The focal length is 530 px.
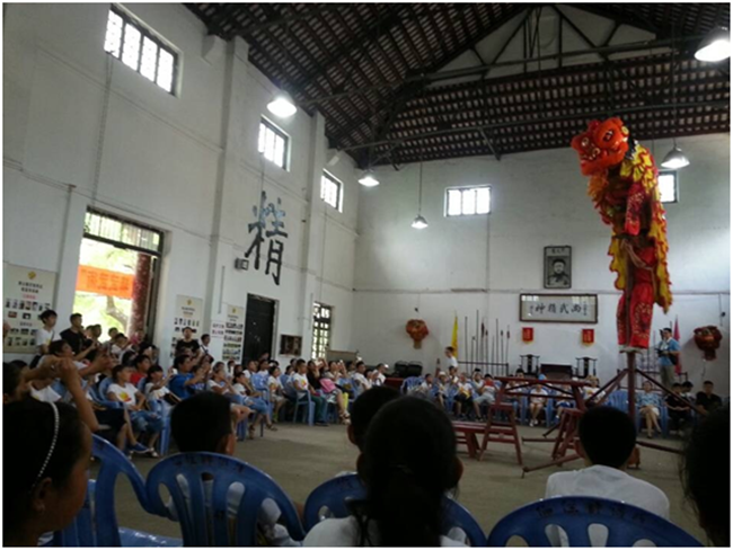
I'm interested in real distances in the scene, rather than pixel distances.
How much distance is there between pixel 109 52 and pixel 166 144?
1.26 metres

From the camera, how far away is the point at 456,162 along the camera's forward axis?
11992 millimetres

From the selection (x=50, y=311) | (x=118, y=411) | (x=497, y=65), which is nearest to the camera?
(x=118, y=411)

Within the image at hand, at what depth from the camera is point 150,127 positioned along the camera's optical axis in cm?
675

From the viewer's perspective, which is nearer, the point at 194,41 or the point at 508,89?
the point at 194,41

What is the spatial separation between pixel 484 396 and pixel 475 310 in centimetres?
301

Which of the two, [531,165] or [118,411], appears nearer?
[118,411]

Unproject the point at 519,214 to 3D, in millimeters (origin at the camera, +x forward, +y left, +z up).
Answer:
(11320, -3282, 1296)

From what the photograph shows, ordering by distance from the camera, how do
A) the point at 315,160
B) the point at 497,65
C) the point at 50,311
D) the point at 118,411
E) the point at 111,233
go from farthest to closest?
the point at 315,160
the point at 497,65
the point at 111,233
the point at 50,311
the point at 118,411

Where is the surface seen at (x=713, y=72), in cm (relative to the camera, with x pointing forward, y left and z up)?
(891, -586, 342)

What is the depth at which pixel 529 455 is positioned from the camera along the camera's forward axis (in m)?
5.59

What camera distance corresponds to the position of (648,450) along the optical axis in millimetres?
6406

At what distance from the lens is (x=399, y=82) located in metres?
8.92

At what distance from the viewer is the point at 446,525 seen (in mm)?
961

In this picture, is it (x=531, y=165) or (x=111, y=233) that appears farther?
(x=531, y=165)

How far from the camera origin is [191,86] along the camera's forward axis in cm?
739

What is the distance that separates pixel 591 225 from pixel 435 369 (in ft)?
14.3

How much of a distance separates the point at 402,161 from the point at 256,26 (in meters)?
5.34

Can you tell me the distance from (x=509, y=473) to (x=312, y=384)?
3.96 meters

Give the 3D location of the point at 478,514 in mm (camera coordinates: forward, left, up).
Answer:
(3156, -672, -1435)

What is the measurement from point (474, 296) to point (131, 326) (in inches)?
276

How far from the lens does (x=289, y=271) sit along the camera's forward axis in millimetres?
9750

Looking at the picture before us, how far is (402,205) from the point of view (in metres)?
12.3
